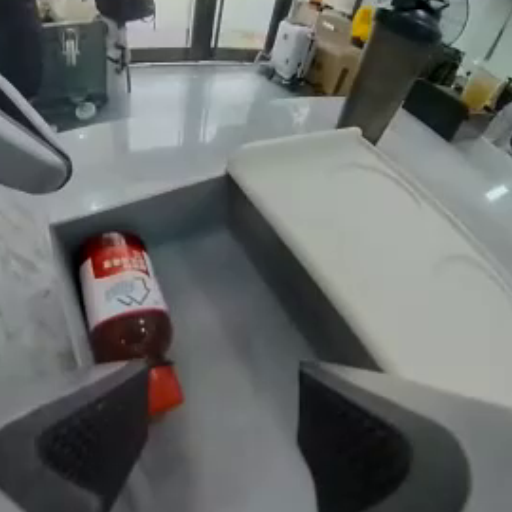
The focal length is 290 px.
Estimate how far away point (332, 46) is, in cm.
213.6
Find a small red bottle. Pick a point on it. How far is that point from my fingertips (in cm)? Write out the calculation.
Where the fingertips would meet: pixel (203, 356), depth ≈ 10.7 cm
Small red bottle: pixel (129, 323), depth ≈ 13.5 cm
Forward = object depth − fingertip depth = 13.5 − 10.7 = 2.8 cm
Right of the fingertips ≈ -3.9 cm
Down from the fingertips ≈ -0.3 cm
Distance = √(forward² + right² + down²) = √(2.8² + (-3.9)² + (-0.3)²) = 4.8 cm
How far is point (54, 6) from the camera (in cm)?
152.8
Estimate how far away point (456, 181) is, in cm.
39.3
